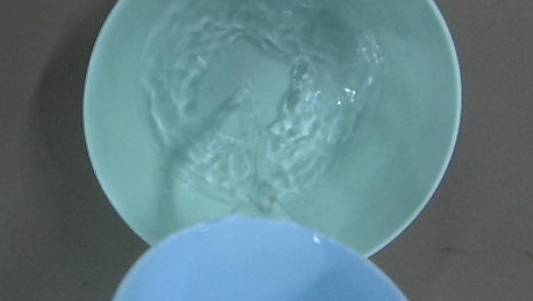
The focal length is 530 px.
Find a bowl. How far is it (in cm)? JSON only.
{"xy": [274, 68], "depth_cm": 20.6}
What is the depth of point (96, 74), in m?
0.166
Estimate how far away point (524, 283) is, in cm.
23.3
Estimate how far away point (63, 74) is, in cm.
21.2
